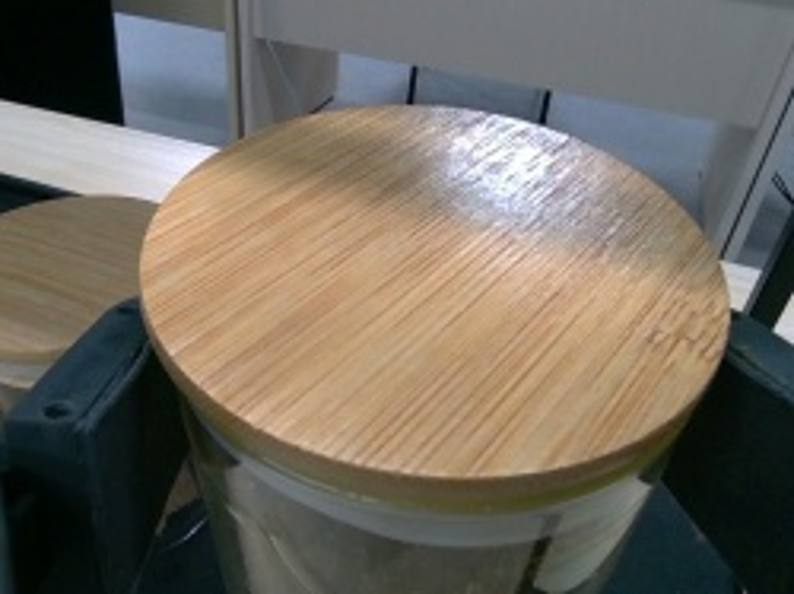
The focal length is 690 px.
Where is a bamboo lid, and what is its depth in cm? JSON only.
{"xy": [433, 290], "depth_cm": 6.5}
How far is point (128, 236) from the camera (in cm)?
18.1
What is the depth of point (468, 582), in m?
0.060
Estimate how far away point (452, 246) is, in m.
0.070
